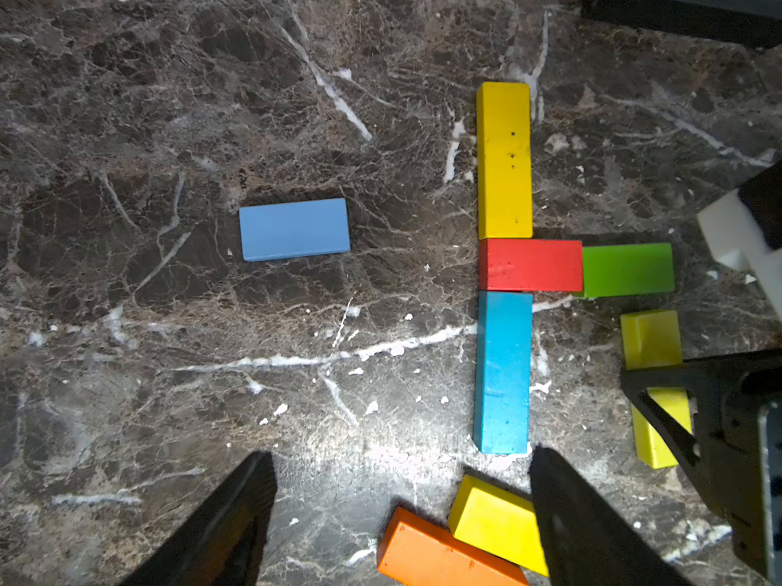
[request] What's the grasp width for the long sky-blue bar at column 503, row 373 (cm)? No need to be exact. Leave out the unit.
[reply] 3
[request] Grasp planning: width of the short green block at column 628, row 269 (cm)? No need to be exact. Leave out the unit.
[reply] 3
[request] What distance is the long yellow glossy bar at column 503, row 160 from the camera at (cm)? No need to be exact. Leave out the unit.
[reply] 21
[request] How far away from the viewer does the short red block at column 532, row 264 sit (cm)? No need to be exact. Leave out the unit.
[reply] 21
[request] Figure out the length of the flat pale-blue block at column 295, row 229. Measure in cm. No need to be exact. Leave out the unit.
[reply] 6
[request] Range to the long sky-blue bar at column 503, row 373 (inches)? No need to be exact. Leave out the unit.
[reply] 8
